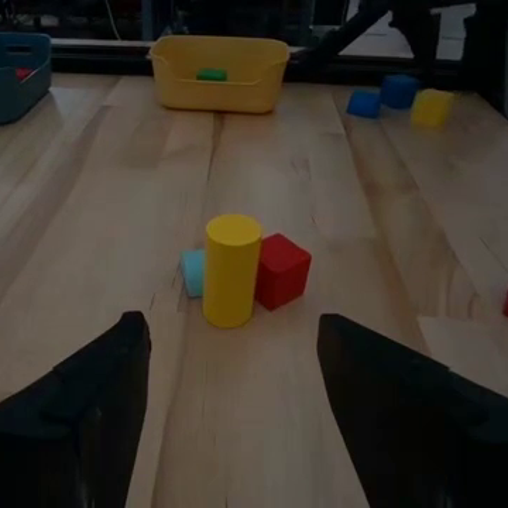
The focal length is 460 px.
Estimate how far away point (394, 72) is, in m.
0.59
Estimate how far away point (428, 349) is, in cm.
25.0
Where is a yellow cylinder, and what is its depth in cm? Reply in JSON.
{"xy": [230, 268], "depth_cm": 23.4}
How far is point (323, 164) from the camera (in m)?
0.42
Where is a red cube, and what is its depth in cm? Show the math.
Pixel: (282, 271)
Edges: (278, 306), (288, 239)
Apparent span = √((288 - 278)² + (306 - 239)²) = 68 px
Actual span ≈ 4.0 cm
Depth = focal length · actual span / apparent span = 460 · 4.0 / 68 = 27.1 cm
